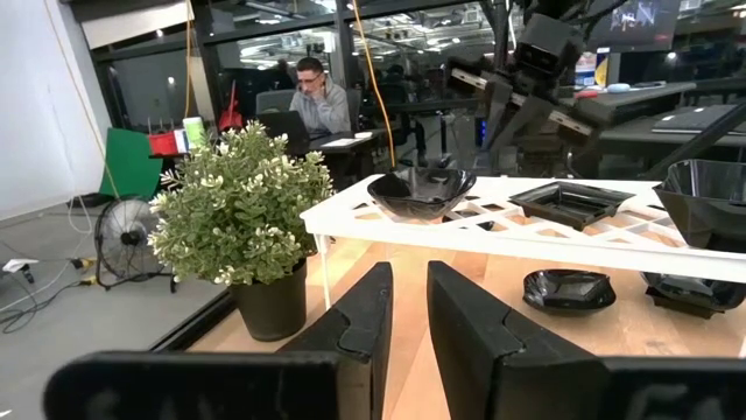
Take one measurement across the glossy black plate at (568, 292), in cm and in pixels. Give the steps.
Real size: about 8.6 cm
Edges: (525, 291), (613, 291)
Size in the image = 613 - 525 = 88 px
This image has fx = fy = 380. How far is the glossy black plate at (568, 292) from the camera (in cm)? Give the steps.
Depth = focal length * real size / size in the image = 380 * 8.6 / 88 = 37.1 cm
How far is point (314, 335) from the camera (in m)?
0.064
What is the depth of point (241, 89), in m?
3.964
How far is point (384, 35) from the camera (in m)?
3.468
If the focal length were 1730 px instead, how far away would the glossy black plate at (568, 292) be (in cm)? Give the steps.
Depth = focal length * real size / size in the image = 1730 * 8.6 / 88 = 169.1 cm
